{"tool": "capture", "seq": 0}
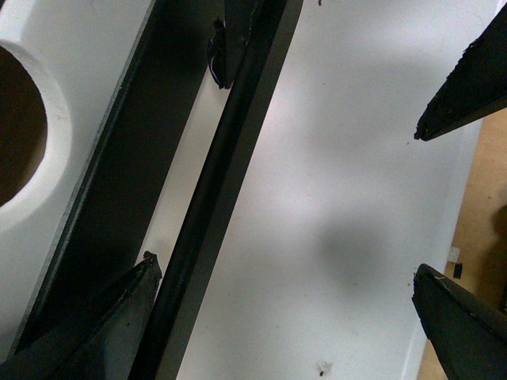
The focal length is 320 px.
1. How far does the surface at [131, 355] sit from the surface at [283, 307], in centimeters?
Around 16.2 centimeters.
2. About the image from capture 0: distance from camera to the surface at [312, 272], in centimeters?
Around 23.1 centimeters.
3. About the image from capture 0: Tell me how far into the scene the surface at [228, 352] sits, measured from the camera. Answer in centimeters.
Around 23.8 centimeters.
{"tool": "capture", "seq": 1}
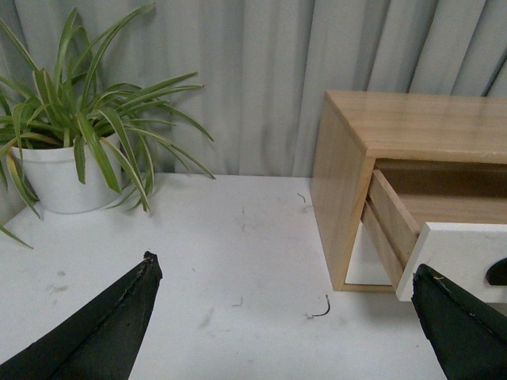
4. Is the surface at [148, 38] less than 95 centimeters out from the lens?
Yes.
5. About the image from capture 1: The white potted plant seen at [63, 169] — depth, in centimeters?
Around 48.7 centimeters.
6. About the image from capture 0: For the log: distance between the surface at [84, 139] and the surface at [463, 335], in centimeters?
Around 11.2 centimeters.
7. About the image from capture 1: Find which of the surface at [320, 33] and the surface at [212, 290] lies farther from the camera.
The surface at [320, 33].
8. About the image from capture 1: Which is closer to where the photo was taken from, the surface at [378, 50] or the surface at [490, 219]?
The surface at [490, 219].
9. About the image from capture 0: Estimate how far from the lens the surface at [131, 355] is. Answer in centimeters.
Around 8.5 centimeters.
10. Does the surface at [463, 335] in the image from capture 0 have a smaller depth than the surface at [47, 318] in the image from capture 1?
Yes.
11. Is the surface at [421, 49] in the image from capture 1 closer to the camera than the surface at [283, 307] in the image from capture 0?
No.
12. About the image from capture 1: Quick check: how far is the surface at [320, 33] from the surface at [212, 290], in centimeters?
Around 44.6 centimeters.
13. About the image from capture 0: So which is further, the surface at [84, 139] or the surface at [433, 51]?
The surface at [433, 51].
